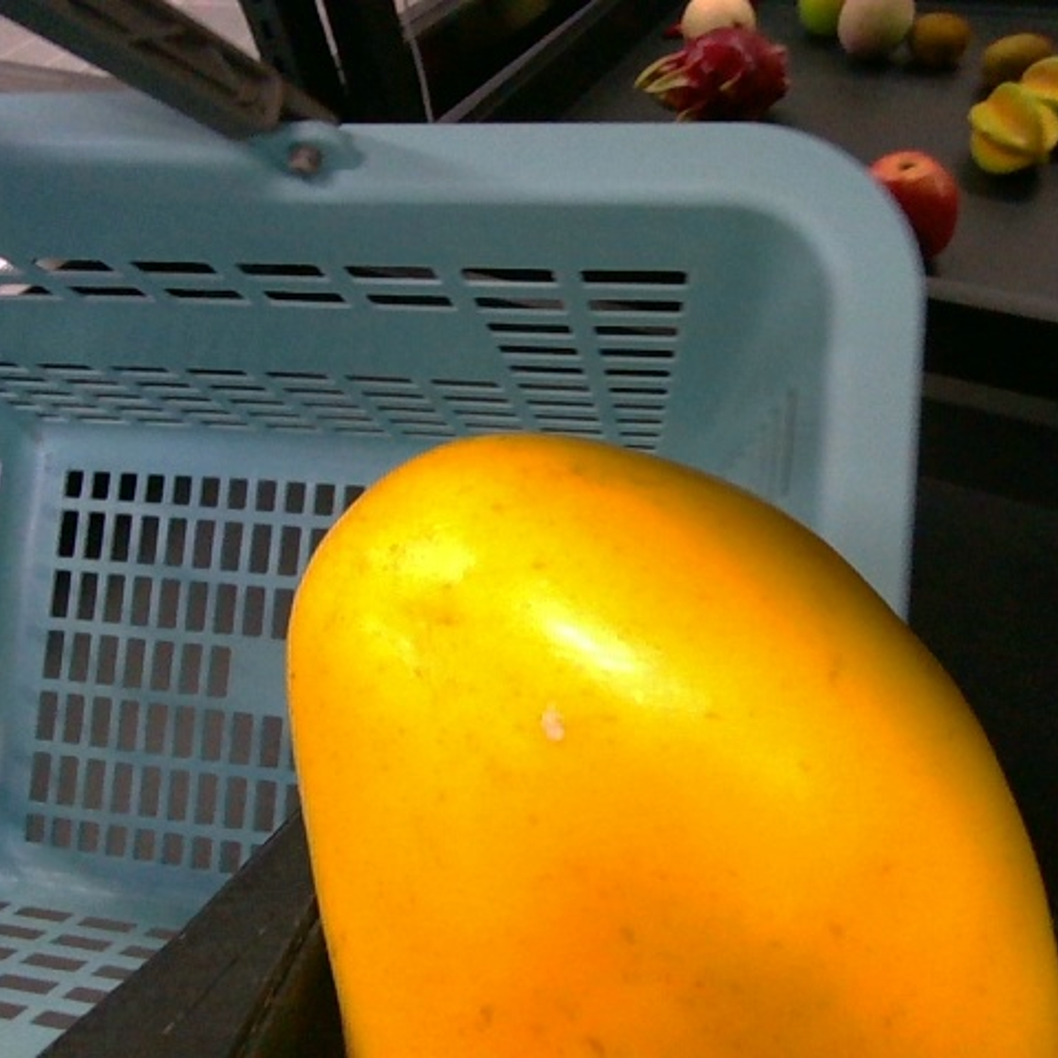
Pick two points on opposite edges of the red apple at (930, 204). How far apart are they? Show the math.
Real size ≈ 8.9 cm
Opposite edges: (896, 150), (951, 238)
Apparent size = √((951 − 896)² + (238 − 150)²) = 104 px
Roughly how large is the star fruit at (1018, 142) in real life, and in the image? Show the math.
Real size ≈ 8.4 cm
Opposite edges: (979, 103), (1040, 164)
Apparent size = √((1040 − 979)² + (164 − 103)²) = 86 px
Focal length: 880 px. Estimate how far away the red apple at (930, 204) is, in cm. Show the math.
Distance = focal length × real size / apparent size = 880 × 8.9 / 104 = 75.3 cm
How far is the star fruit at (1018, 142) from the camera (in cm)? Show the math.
Distance = focal length × real size / apparent size = 880 × 8.4 / 86 = 86.0 cm
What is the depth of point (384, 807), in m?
0.064
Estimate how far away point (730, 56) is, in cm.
88.4
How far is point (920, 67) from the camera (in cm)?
96.1
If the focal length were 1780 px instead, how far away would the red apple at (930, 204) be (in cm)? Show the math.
Distance = focal length × real size / apparent size = 1780 × 8.9 / 104 = 152.3 cm
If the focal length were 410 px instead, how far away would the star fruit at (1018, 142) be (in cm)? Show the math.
Distance = focal length × real size / apparent size = 410 × 8.4 / 86 = 40.0 cm
